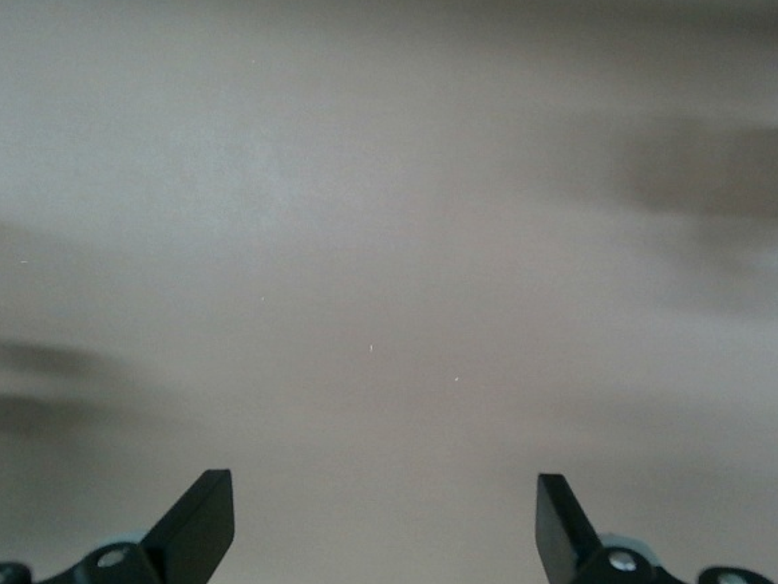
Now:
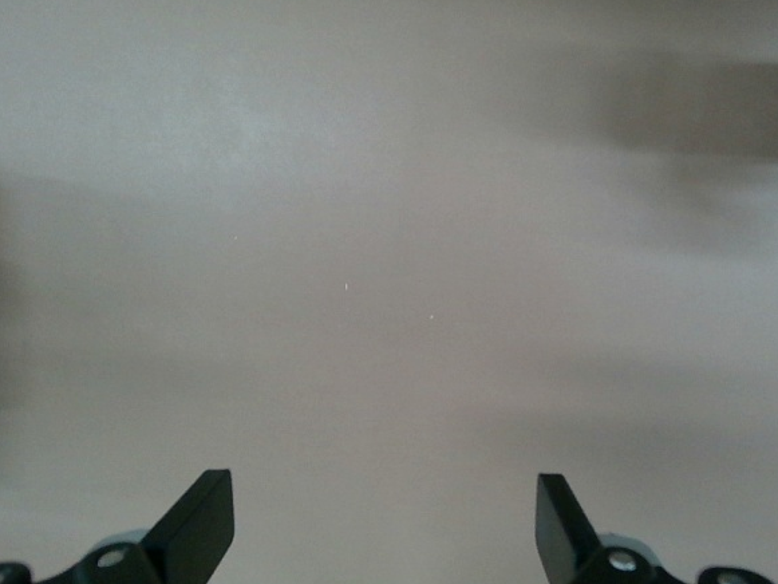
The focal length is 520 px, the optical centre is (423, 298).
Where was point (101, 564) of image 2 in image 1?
on the gripper
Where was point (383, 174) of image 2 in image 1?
[409, 237]
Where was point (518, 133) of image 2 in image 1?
[543, 196]
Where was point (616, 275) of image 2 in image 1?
[644, 337]
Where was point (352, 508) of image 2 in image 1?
[373, 575]
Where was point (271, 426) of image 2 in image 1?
[292, 488]
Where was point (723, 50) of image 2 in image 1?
[746, 116]
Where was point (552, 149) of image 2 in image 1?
[577, 212]
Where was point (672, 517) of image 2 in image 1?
out of view
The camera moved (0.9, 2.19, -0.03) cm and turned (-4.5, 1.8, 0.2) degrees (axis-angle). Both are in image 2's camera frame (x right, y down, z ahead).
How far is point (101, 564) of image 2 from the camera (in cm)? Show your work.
In image 1: it moves with the camera, so can't triangulate
Estimated depth ≈ 10.4 cm
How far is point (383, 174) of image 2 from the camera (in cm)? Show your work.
In image 1: (409, 237)
Lens distortion: small
Corrected for the turn = (409, 237) rotated by (4.5, -1.8, -0.2) degrees = (392, 195)
Parallax in y = 195 - 174 = 21 px
Pixels from centre = 195 - 298 = -103 px
Depth = (focal length · move down - pixels from centre · move ahead) / parallax = (520 · 2.19 - (-103) · (-0.03)) / 21 = (1138.8 - 3.09) / 21 = 1135.71 / 21 = 54.1 cm
